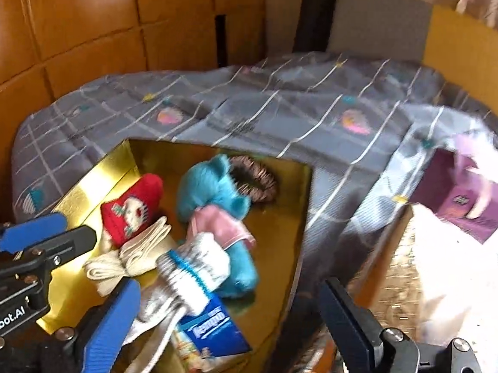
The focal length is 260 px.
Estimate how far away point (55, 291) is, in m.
0.244
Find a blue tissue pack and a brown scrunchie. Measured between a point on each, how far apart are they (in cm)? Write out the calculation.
Blue tissue pack: pixel (213, 332), depth ≈ 18.8 cm
Brown scrunchie: pixel (256, 178), depth ≈ 31.5 cm
Gap across the image ≈ 14.0 cm
Depth gap = 31.5 - 18.8 = 12.7 cm
Distance = √(gap across the image² + depth gap²) = √(14.0² + 12.7²) = 18.9 cm
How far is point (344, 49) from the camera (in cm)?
79.8
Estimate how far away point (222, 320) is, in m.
0.197
